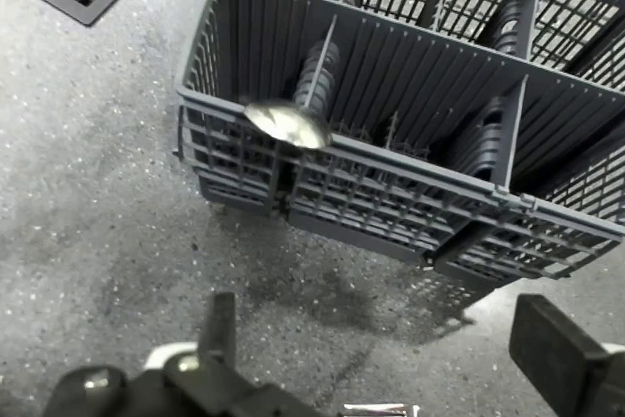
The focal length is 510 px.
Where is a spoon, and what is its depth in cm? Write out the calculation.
Position in the image: (290, 125)
Opposite edges: (246, 106), (329, 137)
Span in the image = √((329 - 246)² + (137 - 106)²) = 89 px
Real span ≈ 3.6 cm
Depth = focal length × real span / span in the image = 510 × 3.6 / 89 = 20.6 cm
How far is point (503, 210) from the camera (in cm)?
24.5
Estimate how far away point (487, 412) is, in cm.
31.8
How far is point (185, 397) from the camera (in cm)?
10.5
